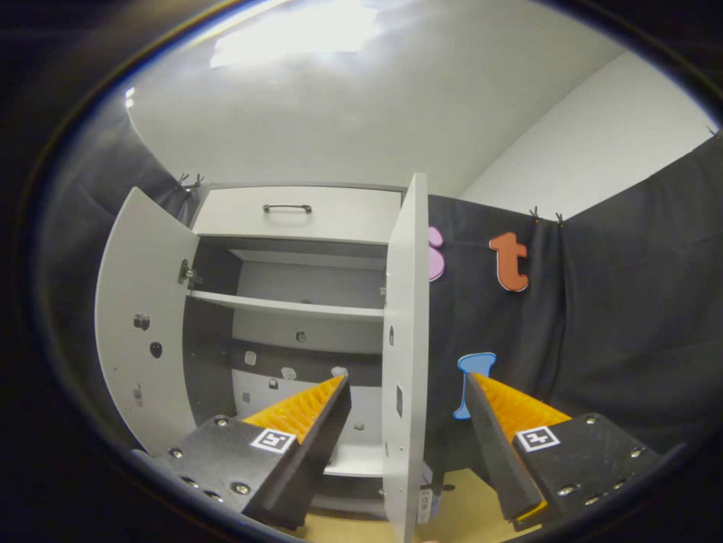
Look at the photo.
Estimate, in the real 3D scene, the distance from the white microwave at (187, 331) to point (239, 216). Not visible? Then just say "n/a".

n/a

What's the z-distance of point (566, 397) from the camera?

Around 50.5 cm.

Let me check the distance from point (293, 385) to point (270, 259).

42.9 cm or so.

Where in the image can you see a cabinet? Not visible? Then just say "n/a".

(286, 305)

